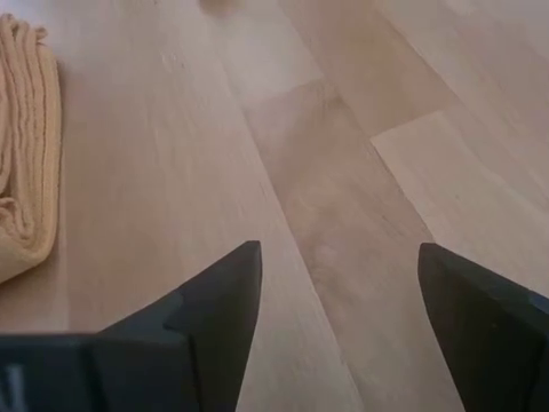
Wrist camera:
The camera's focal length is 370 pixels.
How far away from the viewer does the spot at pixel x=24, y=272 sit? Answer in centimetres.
Maybe 16.8 cm.
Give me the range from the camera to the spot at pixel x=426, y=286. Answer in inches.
Estimated at 3.8 in.
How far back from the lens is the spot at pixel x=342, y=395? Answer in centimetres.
Estimated at 11.4 cm.
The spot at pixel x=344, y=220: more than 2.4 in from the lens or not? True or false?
true
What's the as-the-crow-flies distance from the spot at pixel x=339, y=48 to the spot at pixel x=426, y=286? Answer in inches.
approx 5.9 in
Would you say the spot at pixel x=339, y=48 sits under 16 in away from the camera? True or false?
true
